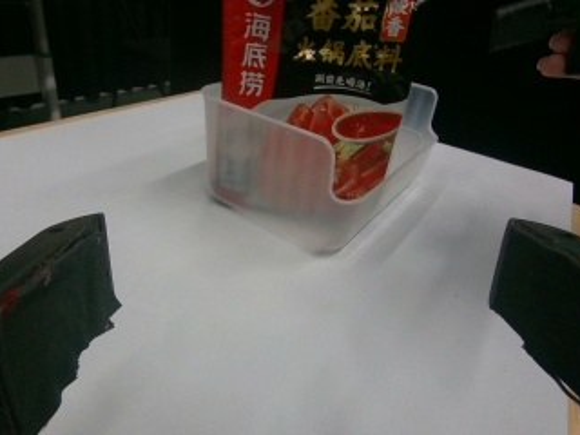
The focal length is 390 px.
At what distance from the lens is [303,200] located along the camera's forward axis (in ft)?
0.918

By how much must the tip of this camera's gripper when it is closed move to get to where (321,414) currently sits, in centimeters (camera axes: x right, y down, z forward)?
(1.3, 8.8, 7.7)

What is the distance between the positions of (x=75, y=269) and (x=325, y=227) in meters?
0.216

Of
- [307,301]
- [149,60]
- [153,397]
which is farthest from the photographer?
[149,60]

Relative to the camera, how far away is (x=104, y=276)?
0.090 m

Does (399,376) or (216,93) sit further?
(216,93)

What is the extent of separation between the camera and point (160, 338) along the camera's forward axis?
211mm

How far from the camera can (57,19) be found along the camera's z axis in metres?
1.965

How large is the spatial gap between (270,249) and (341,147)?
0.307ft

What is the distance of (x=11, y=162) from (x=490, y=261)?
42.4 cm

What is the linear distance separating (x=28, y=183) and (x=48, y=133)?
11.1cm

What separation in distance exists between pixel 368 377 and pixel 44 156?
0.344 metres

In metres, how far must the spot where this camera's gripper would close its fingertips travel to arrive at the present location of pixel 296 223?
0.181

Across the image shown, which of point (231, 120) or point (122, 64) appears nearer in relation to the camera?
point (231, 120)

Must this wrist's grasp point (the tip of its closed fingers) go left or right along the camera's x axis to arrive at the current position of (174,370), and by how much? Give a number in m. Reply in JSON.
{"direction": "left", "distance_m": 0.061}

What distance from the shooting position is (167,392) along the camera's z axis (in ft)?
0.611

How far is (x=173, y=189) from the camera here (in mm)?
346

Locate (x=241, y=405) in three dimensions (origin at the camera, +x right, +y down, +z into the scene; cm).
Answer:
(-2.3, 9.0, 18.7)

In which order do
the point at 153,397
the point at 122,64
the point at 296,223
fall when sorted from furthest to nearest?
the point at 122,64, the point at 296,223, the point at 153,397

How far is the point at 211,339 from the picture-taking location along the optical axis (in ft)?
0.710

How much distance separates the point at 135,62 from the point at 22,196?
8.069 ft

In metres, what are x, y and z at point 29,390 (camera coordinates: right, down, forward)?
(-0.045, 0.030, 0.065)

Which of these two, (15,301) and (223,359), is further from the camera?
(223,359)

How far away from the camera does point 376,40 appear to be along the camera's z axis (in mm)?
275

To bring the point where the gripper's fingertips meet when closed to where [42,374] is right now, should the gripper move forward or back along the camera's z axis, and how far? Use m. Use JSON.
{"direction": "back", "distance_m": 0.046}

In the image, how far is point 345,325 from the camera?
243 millimetres

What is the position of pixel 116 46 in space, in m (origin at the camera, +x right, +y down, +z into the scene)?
(-1.037, -1.027, 2.284)
